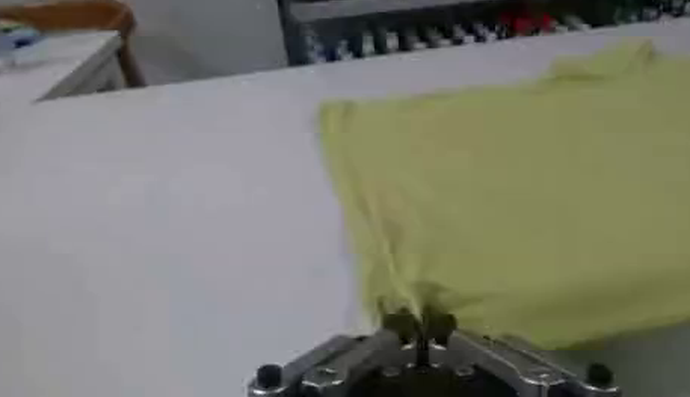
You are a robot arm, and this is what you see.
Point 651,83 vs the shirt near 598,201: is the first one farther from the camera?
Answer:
Yes.
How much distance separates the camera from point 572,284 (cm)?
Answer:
27.7 cm.
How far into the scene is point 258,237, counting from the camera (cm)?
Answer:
36.7 cm.
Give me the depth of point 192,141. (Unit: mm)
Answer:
523 mm.
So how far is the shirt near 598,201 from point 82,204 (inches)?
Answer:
16.4 in.
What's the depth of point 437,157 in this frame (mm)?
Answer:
428 mm.
